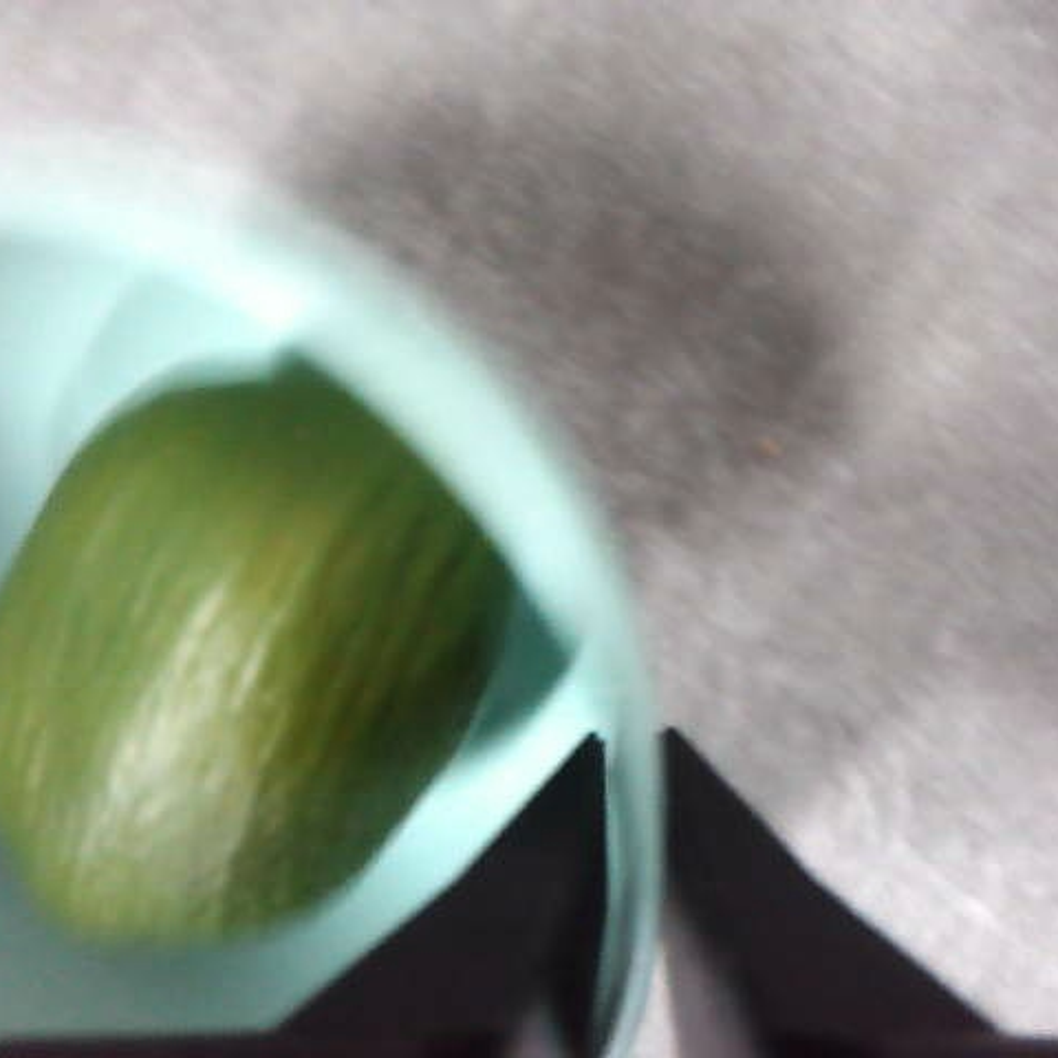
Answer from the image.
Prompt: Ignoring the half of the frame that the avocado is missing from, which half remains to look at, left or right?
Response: left

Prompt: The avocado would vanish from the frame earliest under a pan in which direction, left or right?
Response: right

